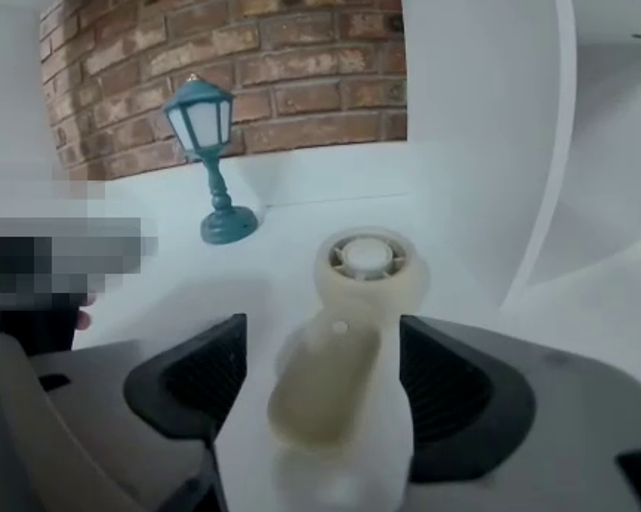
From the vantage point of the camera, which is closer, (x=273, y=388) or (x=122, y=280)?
(x=273, y=388)

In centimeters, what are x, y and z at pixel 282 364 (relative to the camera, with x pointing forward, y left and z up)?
(14.1, 2.4, -7.1)

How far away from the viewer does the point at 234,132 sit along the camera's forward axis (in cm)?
34.4

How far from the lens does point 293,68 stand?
0.934 ft

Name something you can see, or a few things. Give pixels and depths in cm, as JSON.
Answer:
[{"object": "lamp", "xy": [216, 181], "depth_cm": 24.2}]

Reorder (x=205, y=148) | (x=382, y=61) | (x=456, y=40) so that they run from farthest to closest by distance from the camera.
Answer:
(x=382, y=61) > (x=205, y=148) > (x=456, y=40)

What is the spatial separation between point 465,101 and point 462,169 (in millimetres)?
59

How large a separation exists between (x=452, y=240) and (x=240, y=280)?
0.694 ft

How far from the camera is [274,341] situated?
15.7cm

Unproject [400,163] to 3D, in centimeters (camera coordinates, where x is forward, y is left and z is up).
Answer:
(29.5, -11.8, 13.2)

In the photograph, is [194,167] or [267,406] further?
[194,167]

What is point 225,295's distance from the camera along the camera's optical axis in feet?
0.64

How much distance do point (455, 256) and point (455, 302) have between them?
0.06 m

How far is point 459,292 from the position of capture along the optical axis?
167 millimetres

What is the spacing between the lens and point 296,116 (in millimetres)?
333

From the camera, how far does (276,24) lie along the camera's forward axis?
0.24 m

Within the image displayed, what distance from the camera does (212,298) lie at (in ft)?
0.64

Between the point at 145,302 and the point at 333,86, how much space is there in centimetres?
40.0
